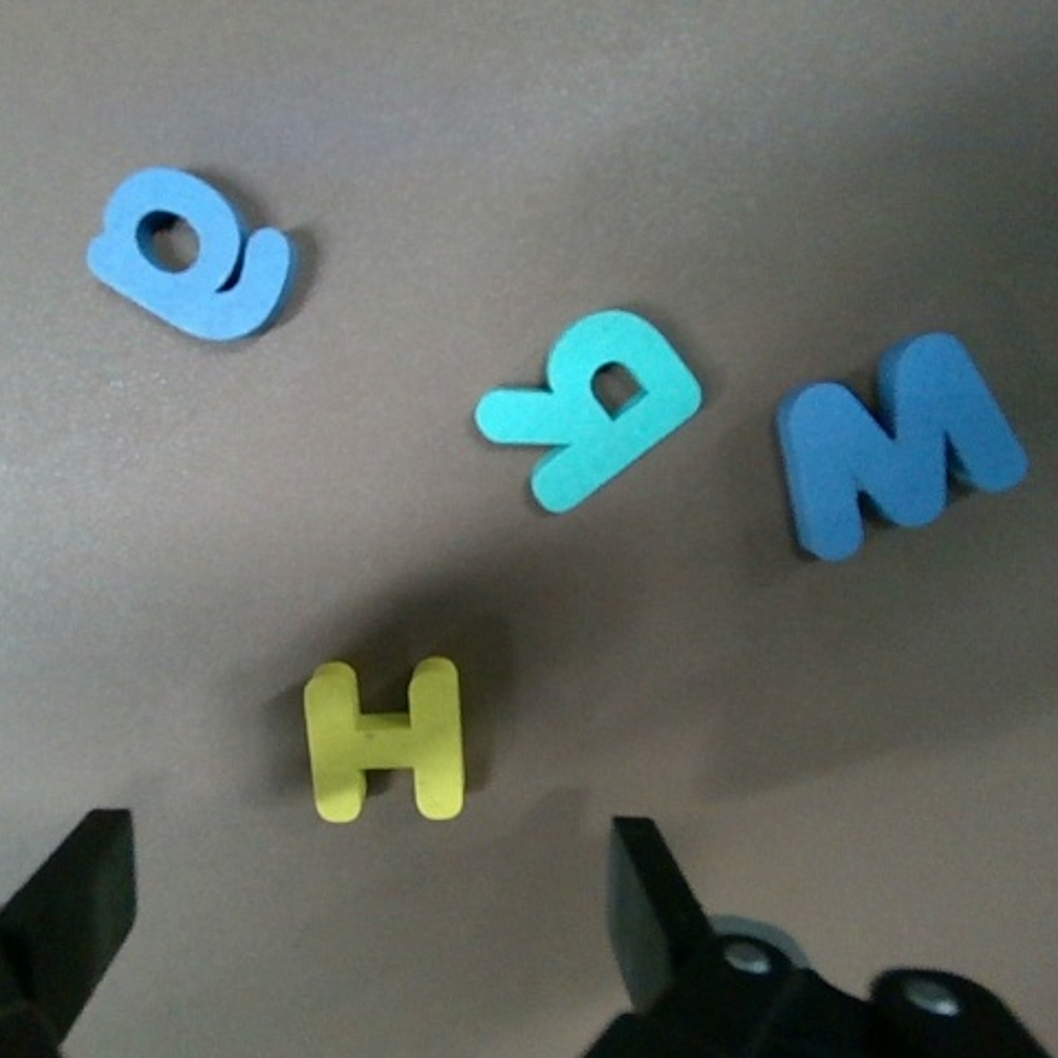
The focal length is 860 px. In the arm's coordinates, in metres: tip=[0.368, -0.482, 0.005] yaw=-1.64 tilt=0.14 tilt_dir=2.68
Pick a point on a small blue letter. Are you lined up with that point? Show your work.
Small blue letter: at (944, 419)
Going straight down, the gripper lands at: (377, 831)
Offset right in the picture ≈ 0.098 m
Offset up in the picture ≈ 0.083 m
Picture right, in the arm's axes = (cos(yaw), sin(yaw)) = (cos(-1.64), sin(-1.64)) = (-0.069, -0.998)
Picture up, in the arm's axes = (-sin(yaw), cos(yaw)) = (0.998, -0.069)
Move = offset right × picture right + offset up × picture up = 0.098 × (-0.069, -0.998) + 0.083 × (0.998, -0.069) = (0.076, -0.104) m
Target = tip + move = (0.368, -0.482) + (0.076, -0.104) = (0.444, -0.586) m
Length of the move = √(0.076² + (-0.104)²) = 0.129 m
Lined up (within 0.02 m)? 0.129 ≥ 0.02, so no
